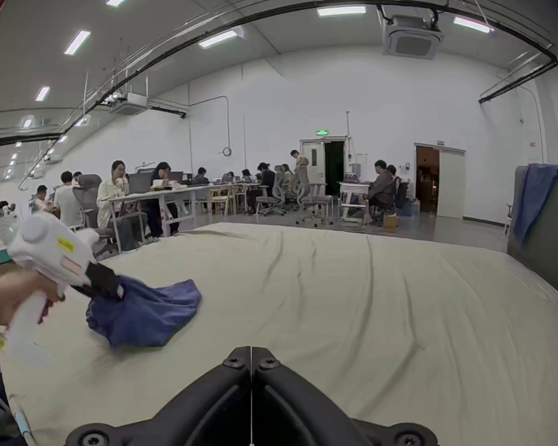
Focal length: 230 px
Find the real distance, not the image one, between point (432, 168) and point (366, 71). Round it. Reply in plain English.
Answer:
A string stretched from point (432, 168) to point (366, 71) would measure 3.45 m.
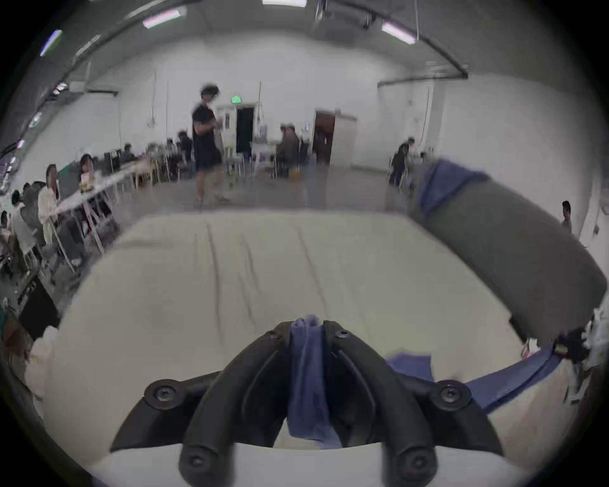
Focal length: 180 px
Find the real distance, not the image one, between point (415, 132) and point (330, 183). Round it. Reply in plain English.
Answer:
A string stretched from point (415, 132) to point (330, 183) would measure 5.31 m.
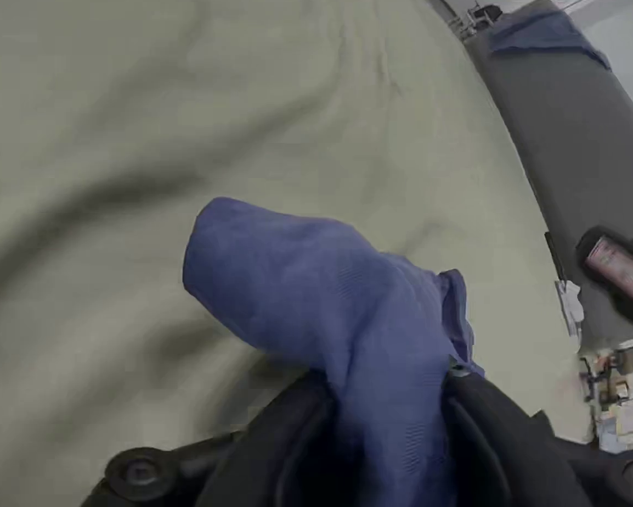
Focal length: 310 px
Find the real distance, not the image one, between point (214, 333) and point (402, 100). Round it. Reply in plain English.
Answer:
A string stretched from point (214, 333) to point (402, 100) would measure 0.42 m.
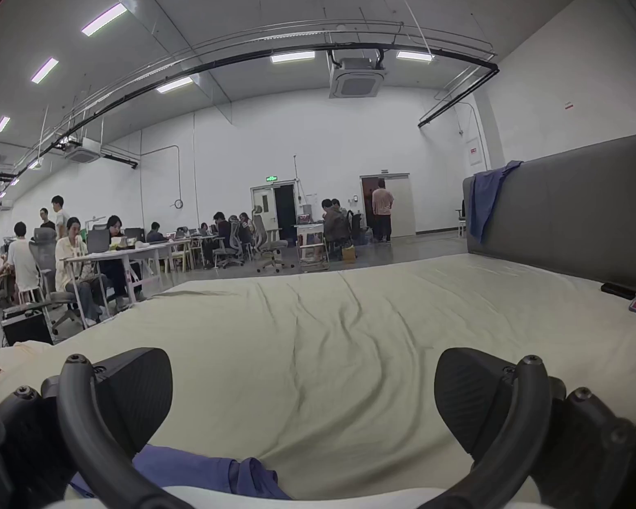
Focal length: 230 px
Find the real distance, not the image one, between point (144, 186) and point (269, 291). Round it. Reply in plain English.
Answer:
A string stretched from point (144, 186) to point (269, 291) would measure 8.77 m.
